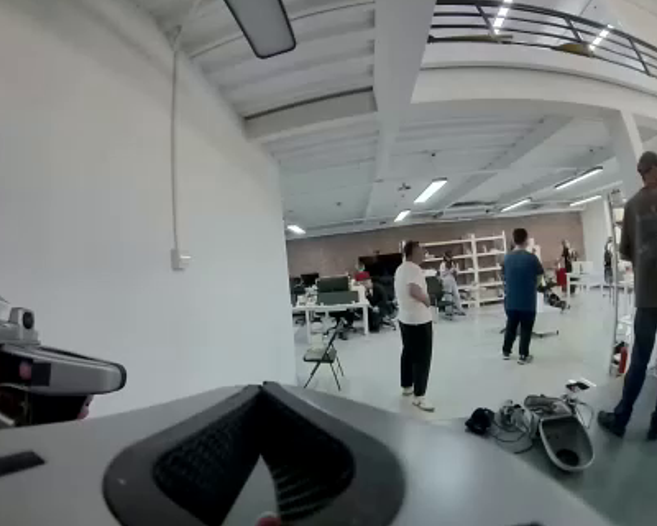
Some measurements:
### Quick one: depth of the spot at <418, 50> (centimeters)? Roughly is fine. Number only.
118

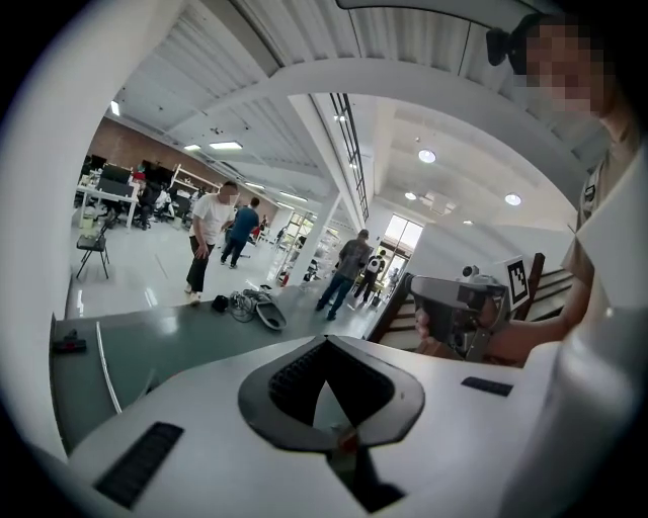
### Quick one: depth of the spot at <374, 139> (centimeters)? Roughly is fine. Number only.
394

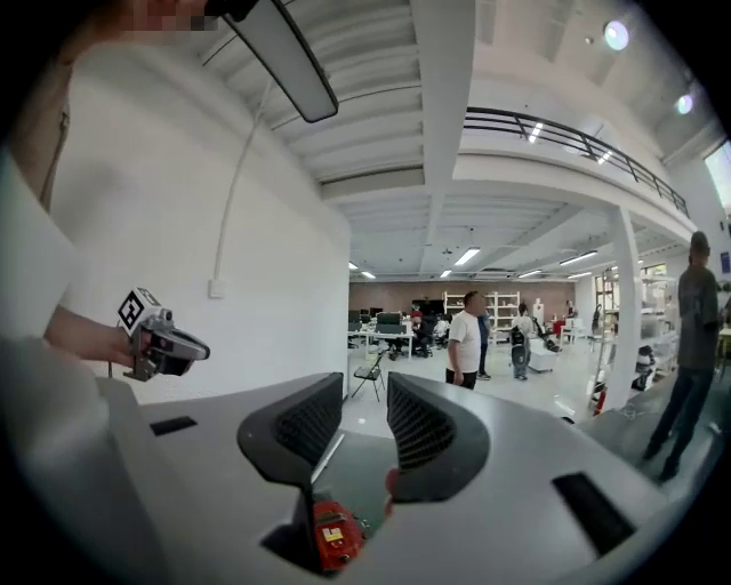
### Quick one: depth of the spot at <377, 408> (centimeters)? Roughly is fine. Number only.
230

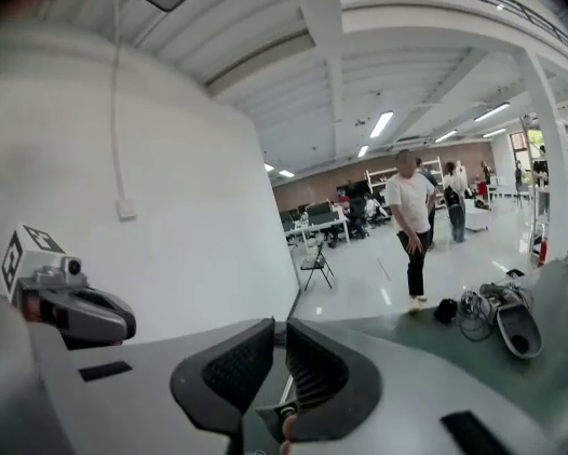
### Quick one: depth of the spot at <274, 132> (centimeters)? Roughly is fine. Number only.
291

